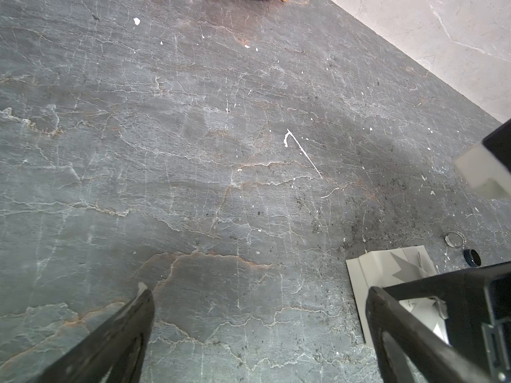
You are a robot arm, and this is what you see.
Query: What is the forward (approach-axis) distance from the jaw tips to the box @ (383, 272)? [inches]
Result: Ignoring sideways offset, the box @ (383, 272) is ahead of the fingertips along the approach axis by 2.9 inches.
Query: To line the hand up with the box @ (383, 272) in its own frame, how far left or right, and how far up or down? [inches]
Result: The sideways and vertical offset from the gripper's axis to the box @ (383, 272) is 4.3 inches to the right and 2.5 inches down.
